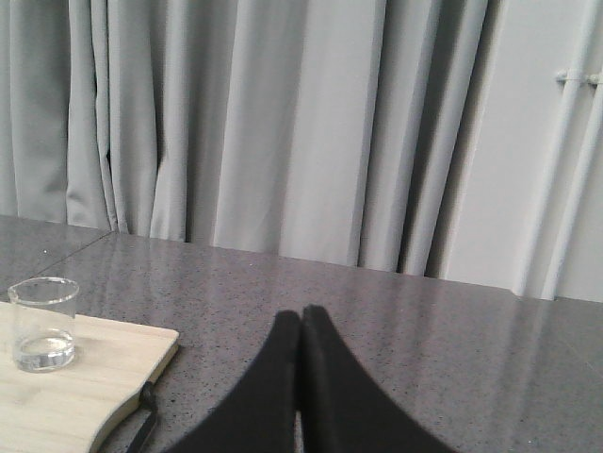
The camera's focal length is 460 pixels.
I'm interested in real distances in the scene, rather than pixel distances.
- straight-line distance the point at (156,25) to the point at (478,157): 55.5 centimeters
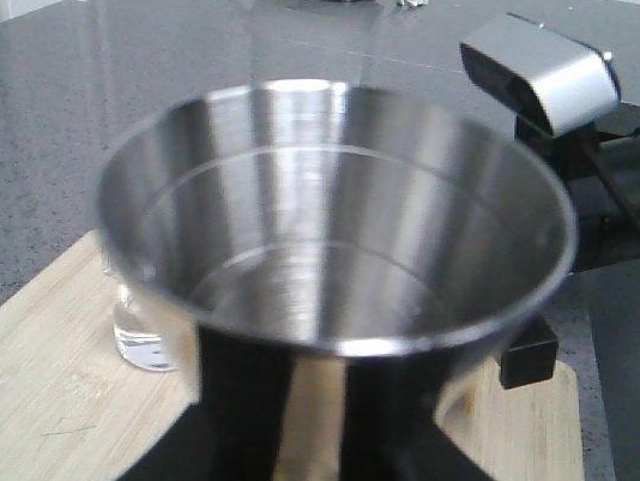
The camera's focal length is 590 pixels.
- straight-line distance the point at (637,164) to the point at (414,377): 25.7 centimeters
